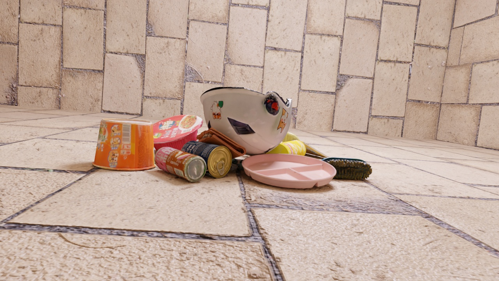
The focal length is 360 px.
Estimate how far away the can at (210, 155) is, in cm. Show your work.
Edges: (187, 142), (226, 174)
Actual size ≈ 12.1 cm
Size in the image = √((226 − 187)² + (174 − 142)²) = 50 px
Depth = focal length × actual size ÷ size in the image = 360 × 12.1 ÷ 50 = 87.1 cm
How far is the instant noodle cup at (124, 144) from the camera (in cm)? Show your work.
Edges: (96, 146), (153, 146)
Actual size ≈ 14.1 cm
Size in the image = 153 − 96 = 57 px
Depth = focal length × actual size ÷ size in the image = 360 × 14.1 ÷ 57 = 89.1 cm
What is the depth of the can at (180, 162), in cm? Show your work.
Edges: (154, 156), (205, 172)
Actual size ≈ 12.1 cm
Size in the image = √((205 − 154)² + (172 − 156)²) = 53 px
Depth = focal length × actual size ÷ size in the image = 360 × 12.1 ÷ 53 = 82.2 cm
